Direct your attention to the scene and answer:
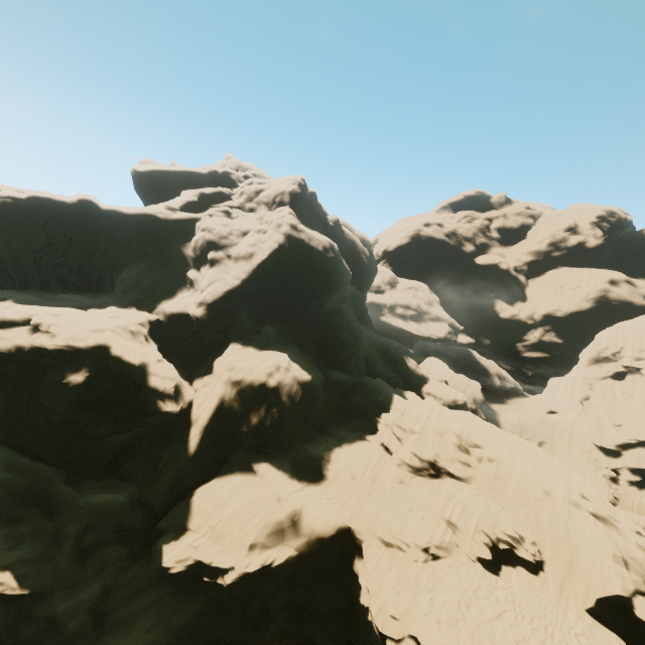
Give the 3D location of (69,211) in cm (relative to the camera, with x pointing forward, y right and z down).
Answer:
(3912, -3075, -1351)

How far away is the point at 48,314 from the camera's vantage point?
27.2 metres

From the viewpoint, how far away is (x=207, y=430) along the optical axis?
2639 cm

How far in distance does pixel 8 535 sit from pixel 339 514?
1995 cm

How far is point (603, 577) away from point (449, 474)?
10047 millimetres

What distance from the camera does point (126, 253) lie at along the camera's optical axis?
139ft

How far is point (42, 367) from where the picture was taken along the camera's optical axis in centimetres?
2427

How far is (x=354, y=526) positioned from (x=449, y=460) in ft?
33.4

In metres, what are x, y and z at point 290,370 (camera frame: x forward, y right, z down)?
(30.75, -3.03, 4.56)

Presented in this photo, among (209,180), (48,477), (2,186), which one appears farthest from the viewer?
(209,180)

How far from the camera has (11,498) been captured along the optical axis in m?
20.2

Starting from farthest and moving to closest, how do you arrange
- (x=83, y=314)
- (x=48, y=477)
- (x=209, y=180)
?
(x=209, y=180) > (x=83, y=314) > (x=48, y=477)

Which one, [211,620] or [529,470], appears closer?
[211,620]

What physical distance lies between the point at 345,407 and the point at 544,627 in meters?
23.1

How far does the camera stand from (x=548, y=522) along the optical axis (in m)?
21.7

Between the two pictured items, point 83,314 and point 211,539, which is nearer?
point 211,539

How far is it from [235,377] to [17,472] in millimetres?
15328

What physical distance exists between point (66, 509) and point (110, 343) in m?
11.2

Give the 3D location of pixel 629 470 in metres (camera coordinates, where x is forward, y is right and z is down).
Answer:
(47.00, 44.72, 21.52)

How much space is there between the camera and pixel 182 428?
27.5 metres

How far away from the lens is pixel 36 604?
1708 cm

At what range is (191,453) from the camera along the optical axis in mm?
25359

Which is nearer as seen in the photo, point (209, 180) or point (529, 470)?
point (529, 470)
